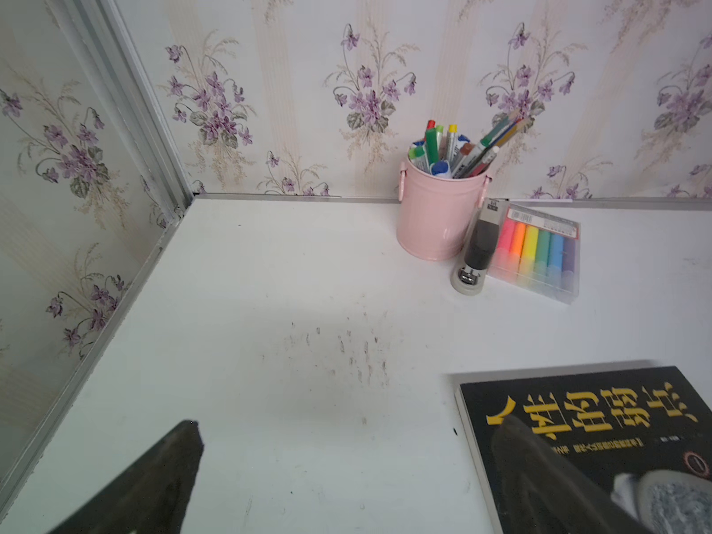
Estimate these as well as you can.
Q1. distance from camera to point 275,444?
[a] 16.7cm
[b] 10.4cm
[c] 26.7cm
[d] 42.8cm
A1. c

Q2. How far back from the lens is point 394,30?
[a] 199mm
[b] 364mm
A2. b

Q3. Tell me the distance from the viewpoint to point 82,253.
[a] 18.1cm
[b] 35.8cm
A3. b

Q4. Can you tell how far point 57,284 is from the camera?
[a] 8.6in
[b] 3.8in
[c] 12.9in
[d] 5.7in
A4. c

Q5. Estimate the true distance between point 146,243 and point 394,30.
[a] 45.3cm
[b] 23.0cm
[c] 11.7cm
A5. a

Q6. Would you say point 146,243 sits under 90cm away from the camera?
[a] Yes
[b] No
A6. a

